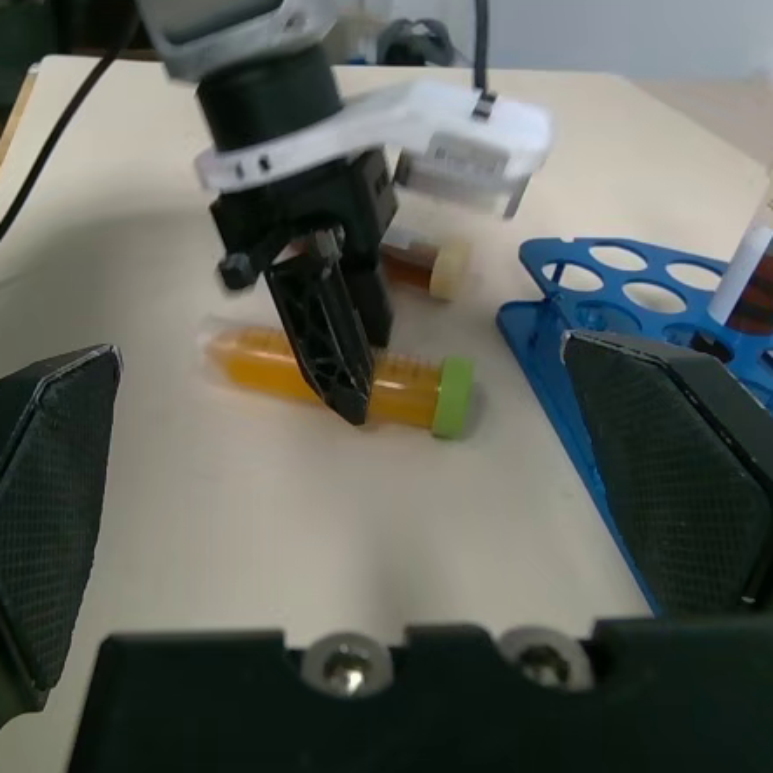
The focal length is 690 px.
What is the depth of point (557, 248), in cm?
31.2
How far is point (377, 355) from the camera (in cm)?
27.8
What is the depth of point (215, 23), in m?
0.204
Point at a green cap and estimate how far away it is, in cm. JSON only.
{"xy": [456, 384], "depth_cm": 26.2}
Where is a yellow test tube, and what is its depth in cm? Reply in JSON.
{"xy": [417, 393], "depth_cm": 26.6}
